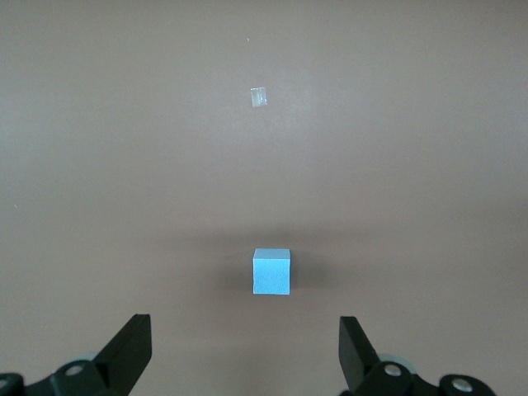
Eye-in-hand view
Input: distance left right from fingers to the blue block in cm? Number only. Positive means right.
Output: 1.5
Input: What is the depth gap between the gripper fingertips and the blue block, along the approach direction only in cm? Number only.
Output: 34.5
